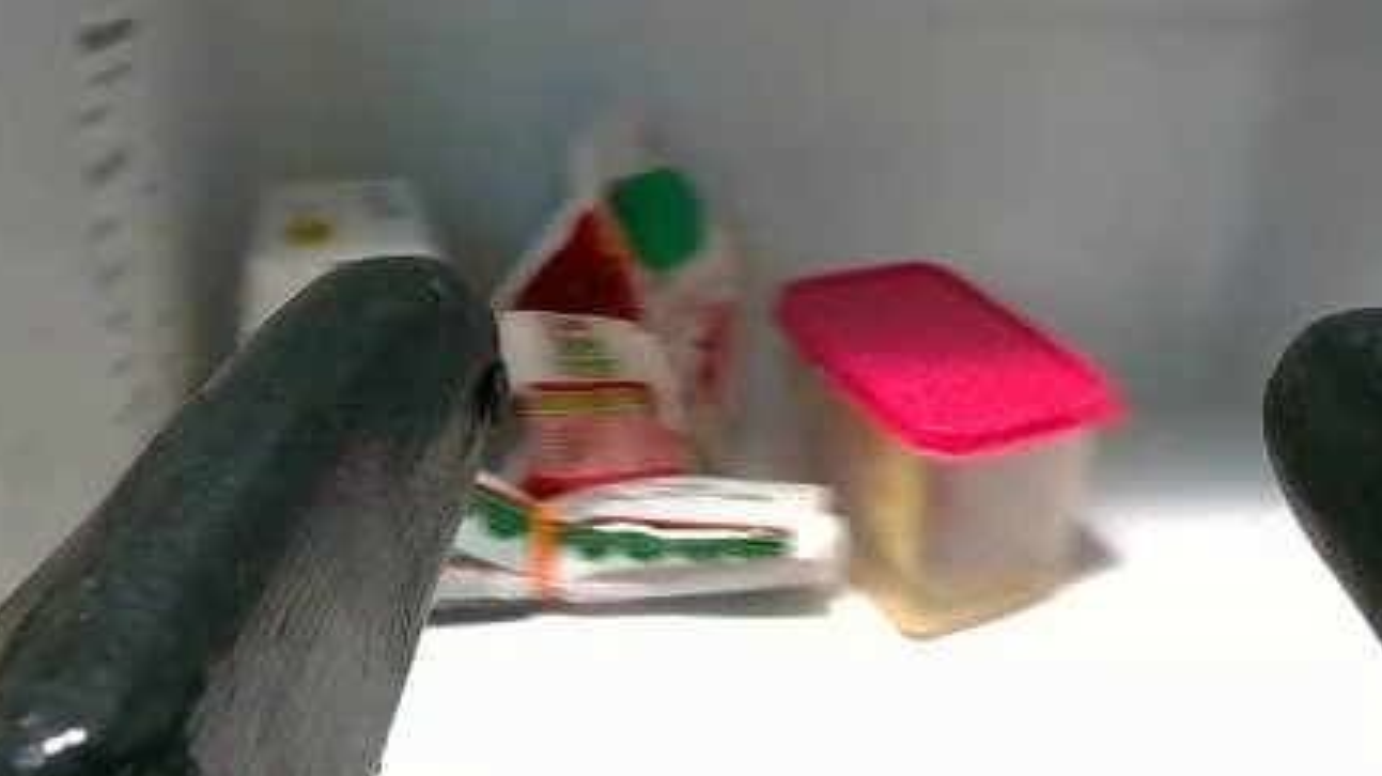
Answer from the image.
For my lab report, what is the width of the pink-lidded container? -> 3.4 in
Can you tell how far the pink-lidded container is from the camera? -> 12.8 in
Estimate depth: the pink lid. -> 14.3 in
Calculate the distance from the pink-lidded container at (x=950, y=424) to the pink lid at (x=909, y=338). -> 1.7 in
